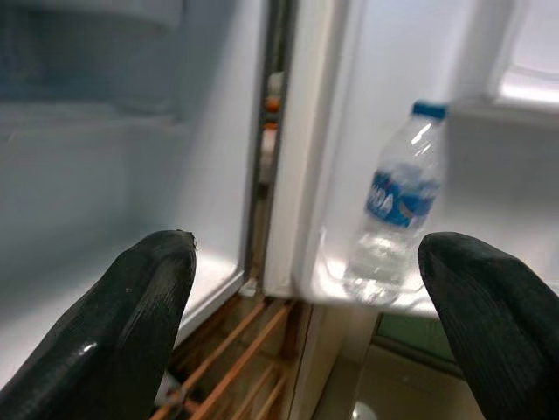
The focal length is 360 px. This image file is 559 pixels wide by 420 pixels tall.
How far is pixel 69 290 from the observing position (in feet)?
1.245

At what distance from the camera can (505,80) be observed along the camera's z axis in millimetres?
300

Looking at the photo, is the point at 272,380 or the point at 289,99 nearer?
the point at 289,99

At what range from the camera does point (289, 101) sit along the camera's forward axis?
0.359 m

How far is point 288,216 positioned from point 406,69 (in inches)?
7.44

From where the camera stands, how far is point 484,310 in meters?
0.071

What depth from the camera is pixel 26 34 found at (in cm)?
45.7

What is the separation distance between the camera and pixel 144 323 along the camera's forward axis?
0.067 meters

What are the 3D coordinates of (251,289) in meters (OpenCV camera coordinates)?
(-0.043, 0.103, 0.469)

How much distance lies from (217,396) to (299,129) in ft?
0.894

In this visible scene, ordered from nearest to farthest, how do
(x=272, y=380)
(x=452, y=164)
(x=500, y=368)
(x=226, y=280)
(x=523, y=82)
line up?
(x=500, y=368) → (x=523, y=82) → (x=452, y=164) → (x=226, y=280) → (x=272, y=380)

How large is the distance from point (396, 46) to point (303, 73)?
0.090 metres

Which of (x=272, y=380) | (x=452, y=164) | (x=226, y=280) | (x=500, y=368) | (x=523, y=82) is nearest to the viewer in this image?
(x=500, y=368)

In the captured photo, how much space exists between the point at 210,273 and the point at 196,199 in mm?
94

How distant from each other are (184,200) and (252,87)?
171mm

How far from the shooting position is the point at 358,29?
0.329 meters

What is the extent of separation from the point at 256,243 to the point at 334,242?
0.108 m

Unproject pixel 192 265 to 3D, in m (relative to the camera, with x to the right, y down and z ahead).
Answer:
(-0.025, 0.015, 0.096)

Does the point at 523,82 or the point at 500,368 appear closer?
the point at 500,368

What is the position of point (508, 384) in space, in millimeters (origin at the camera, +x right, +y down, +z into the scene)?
(41, 32, 65)

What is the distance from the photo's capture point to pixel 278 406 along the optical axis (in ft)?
2.307

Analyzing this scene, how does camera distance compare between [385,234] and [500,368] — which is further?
[385,234]

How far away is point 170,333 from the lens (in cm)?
8.1
